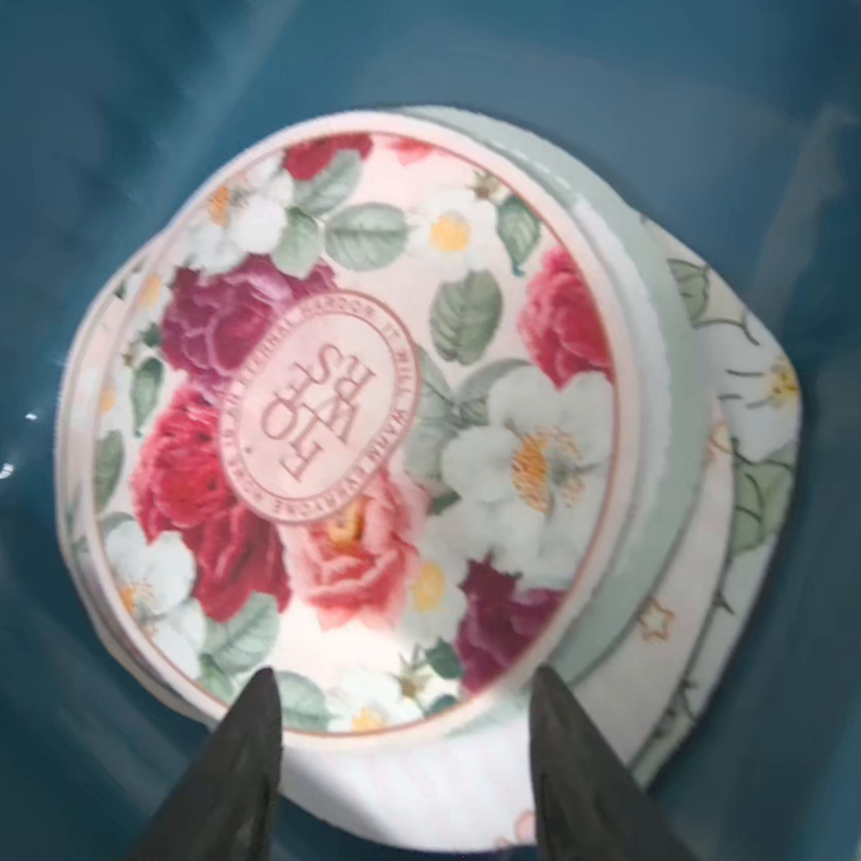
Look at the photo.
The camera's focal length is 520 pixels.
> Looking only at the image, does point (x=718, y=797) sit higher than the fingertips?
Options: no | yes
no
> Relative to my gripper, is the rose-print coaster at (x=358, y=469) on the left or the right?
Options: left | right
left
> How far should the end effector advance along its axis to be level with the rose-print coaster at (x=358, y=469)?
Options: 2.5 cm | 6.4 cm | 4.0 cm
6.4 cm
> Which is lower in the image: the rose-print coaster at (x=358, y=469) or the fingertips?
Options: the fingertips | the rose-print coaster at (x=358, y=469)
the fingertips
